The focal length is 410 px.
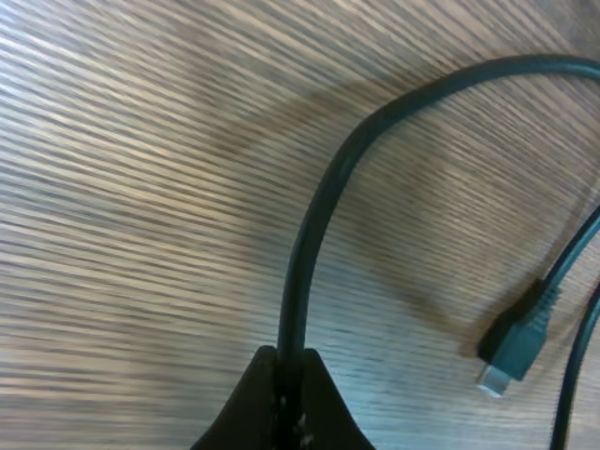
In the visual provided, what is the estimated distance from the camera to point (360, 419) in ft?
0.526

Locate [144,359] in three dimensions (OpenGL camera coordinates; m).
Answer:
(-0.044, -0.038, -0.114)

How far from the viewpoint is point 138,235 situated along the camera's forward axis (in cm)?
10.1

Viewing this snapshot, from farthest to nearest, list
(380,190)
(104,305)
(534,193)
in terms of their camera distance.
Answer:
(534,193), (380,190), (104,305)

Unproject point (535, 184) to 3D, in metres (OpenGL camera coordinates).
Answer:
(0.088, 0.015, -0.152)

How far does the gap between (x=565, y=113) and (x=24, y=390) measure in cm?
19.1

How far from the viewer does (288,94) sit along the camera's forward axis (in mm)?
104

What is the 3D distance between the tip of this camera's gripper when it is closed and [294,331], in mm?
15

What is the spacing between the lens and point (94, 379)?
0.361ft

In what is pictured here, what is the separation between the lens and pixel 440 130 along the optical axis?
0.414 ft

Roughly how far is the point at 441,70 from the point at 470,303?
9.1cm

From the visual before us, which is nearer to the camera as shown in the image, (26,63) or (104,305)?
(26,63)

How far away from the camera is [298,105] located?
106 millimetres

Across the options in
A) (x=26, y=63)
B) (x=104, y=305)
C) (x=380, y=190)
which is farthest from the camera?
(x=380, y=190)

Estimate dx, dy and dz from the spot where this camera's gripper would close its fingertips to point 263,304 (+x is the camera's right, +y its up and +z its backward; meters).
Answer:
(-0.008, 0.010, -0.028)

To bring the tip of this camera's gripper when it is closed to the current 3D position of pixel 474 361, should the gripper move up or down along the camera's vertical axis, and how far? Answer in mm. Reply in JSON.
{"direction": "down", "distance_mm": 25}

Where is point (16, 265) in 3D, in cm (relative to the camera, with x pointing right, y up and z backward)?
(-6.6, -1.0, -9.2)

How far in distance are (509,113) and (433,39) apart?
41 millimetres

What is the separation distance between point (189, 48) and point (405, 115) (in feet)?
0.203

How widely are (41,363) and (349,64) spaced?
4.41 inches

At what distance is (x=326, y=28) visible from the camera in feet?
0.334

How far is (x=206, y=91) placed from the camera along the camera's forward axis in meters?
0.096

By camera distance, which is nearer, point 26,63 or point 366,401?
point 26,63

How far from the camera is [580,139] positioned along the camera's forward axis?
153mm

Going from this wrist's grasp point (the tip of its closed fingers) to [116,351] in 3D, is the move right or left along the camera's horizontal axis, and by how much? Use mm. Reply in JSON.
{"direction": "left", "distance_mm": 47}

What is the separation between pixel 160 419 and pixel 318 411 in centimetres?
8.1
